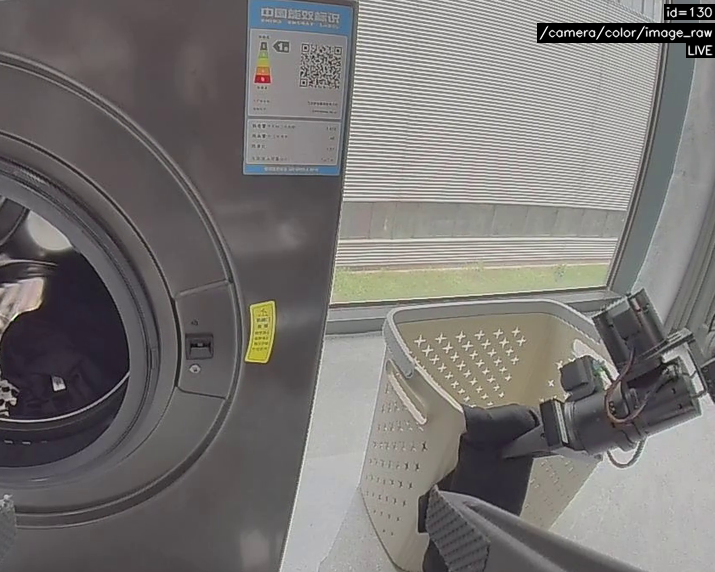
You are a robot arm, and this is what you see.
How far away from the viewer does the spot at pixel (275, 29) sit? Approximately 23.8cm.
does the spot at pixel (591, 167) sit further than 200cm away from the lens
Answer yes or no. No.
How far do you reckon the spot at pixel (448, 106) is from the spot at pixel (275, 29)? Approximately 104.6cm.
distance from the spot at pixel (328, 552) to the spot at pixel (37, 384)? Approximately 51.6cm.
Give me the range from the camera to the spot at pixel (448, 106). Approximately 118.4cm.
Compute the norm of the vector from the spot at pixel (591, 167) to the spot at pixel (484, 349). Approximately 105.9cm.
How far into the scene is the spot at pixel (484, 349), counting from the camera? Approximately 78.8cm.
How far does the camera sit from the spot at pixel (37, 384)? Approximately 39.6cm.
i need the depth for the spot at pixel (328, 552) Approximately 65.1cm.
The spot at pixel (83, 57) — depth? Approximately 20.1cm.
